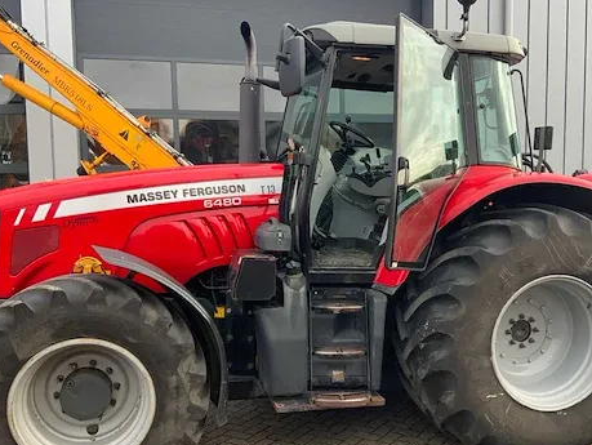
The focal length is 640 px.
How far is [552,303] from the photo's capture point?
3.85 metres

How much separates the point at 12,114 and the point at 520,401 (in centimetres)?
643

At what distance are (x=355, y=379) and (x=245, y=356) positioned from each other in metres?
0.69

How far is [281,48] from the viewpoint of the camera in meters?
3.67

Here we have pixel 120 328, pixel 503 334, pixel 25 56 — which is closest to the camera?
pixel 120 328

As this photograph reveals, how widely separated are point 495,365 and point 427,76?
1.71 meters

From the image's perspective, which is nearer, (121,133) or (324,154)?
(324,154)

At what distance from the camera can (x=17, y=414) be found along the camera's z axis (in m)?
3.16

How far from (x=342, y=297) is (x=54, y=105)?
11.6 ft

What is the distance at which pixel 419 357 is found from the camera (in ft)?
11.4

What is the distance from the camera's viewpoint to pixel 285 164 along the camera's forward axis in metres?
4.05

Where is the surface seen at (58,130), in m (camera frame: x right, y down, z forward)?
(-2.63, -1.01, 7.33)

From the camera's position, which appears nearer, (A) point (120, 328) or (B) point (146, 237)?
(A) point (120, 328)

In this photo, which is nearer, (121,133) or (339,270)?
(339,270)

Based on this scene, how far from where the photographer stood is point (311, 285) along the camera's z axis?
3.80 m

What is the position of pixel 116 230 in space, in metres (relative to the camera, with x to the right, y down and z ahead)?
(-1.05, 0.05, 3.81)

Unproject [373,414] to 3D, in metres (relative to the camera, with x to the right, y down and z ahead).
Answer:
(0.55, 1.37, 4.45)

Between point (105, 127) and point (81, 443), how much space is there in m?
3.06

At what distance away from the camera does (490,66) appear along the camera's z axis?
399 centimetres

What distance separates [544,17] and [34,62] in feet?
20.0

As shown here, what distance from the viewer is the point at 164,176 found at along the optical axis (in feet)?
12.8

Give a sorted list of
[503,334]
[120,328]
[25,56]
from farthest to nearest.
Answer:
[25,56] > [503,334] > [120,328]

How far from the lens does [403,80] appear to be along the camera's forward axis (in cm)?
353
